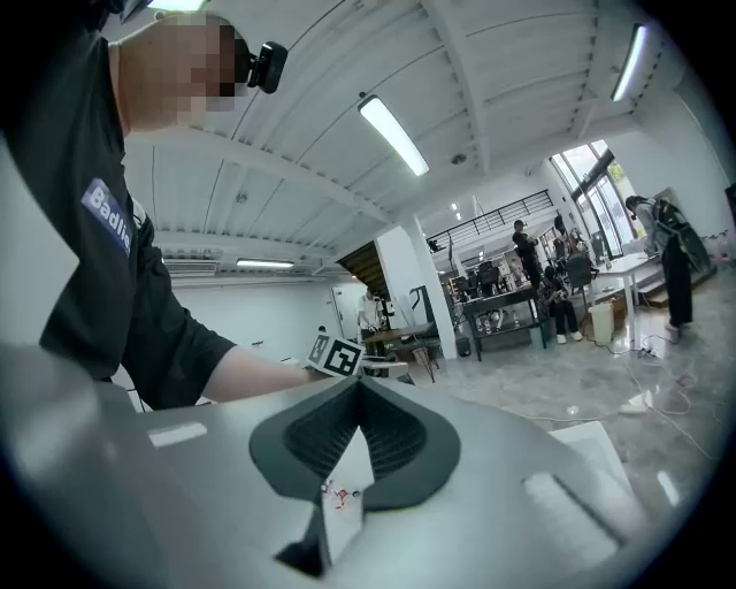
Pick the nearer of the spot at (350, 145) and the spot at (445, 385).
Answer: The spot at (350, 145)
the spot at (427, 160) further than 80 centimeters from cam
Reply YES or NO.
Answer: YES
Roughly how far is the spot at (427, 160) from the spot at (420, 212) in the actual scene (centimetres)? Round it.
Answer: 104 centimeters
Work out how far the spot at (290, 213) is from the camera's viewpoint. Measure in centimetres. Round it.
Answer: 249 centimeters
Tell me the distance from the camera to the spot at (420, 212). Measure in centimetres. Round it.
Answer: 298 centimeters
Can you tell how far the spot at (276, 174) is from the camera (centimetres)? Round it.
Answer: 151 centimeters
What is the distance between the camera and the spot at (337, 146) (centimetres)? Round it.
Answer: 157 centimeters
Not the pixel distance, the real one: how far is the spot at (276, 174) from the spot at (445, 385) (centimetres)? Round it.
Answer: 313 centimeters
